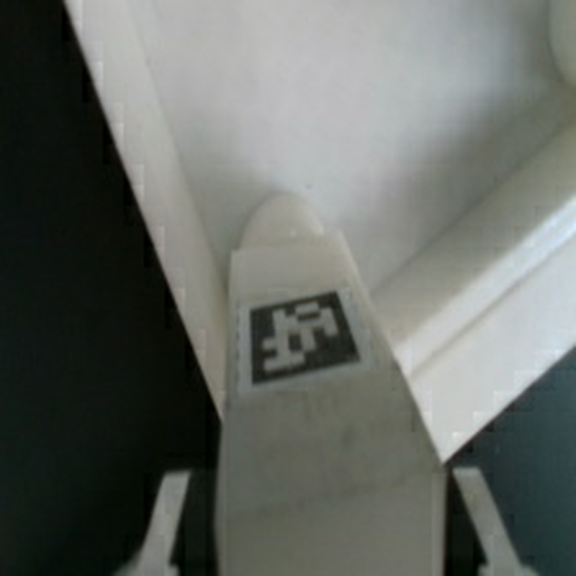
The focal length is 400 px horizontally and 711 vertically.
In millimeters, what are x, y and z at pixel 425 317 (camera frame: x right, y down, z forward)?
(40, 6, 123)

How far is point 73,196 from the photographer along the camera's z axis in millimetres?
131

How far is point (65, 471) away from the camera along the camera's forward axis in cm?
15.0

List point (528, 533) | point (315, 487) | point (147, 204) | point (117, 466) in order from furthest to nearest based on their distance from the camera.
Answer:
point (528, 533), point (117, 466), point (147, 204), point (315, 487)

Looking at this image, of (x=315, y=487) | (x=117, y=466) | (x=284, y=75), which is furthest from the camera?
(x=117, y=466)

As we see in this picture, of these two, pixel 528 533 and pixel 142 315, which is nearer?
pixel 142 315

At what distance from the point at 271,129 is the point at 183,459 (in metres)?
0.08

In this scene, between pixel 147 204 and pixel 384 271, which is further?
pixel 384 271

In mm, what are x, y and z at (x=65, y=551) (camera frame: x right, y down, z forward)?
(-87, 58, 156)

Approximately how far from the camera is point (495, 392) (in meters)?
0.13

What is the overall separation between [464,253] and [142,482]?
12.3cm

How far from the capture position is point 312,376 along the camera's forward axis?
0.07 m

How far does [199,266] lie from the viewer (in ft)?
0.39

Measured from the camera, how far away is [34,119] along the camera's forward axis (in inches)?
4.95

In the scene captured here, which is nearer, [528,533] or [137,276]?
[137,276]

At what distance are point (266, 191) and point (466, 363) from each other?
0.230ft

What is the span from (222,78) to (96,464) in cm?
9.2

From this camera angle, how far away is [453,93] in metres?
0.14

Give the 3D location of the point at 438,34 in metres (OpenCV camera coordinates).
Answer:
(0.047, -0.045, 0.131)

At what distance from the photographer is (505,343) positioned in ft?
0.41

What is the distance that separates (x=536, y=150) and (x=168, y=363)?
135 mm

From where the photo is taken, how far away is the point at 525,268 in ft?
0.40

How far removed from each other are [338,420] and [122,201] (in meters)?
0.10
